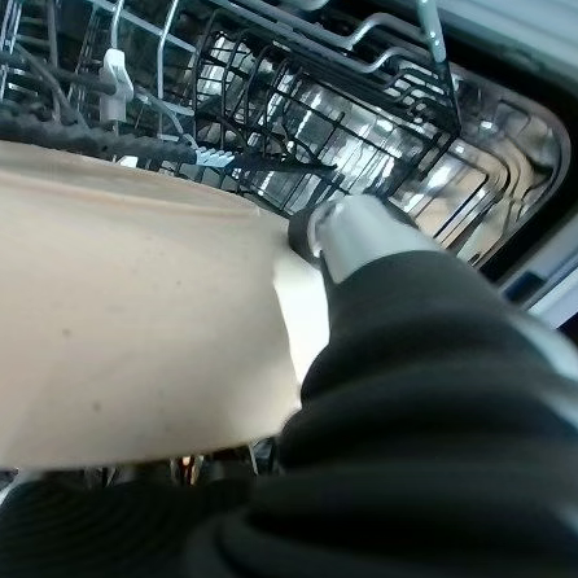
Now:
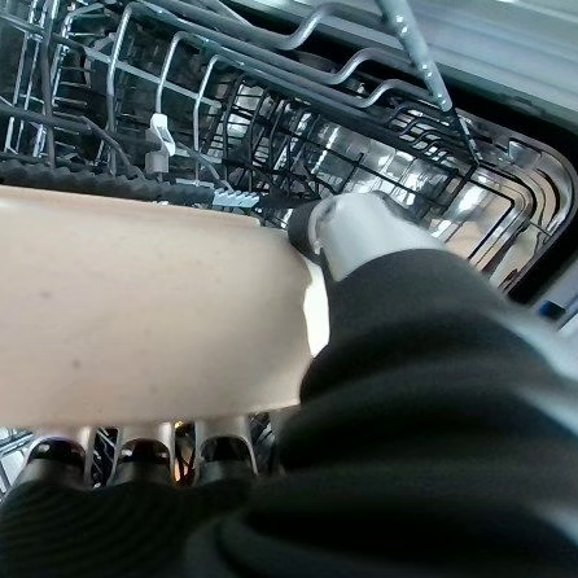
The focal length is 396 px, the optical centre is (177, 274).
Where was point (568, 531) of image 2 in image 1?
on the gripper
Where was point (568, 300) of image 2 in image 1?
[550, 269]
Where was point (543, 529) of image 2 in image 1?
on the gripper
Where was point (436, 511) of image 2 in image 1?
on the gripper
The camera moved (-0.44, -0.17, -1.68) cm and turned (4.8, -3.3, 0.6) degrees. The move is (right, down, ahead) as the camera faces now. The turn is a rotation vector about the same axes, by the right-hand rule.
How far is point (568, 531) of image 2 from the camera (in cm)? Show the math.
Same point in image 1: it moves with the camera, so can't triangulate
Depth by eye ~ 3.6 cm
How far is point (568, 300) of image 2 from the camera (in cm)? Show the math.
Same point in image 1: (550, 269)
Lens distortion: small
Corrected for the turn = (550, 269) rotated by (-4.8, 3.3, -0.6) degrees = (597, 299)
Parallax in x = 597 - 568 = 29 px
Pixels from centre = 597 - 177 = 420 px
Depth = (focal length * move right - pixels from centre * move ahead) / parallax = (396 * (-0.44) - 420 * (-1.68)) / 29 = (-174.24 - (-705.6)) / 29 = 531.36 / 29 = 18.3 cm
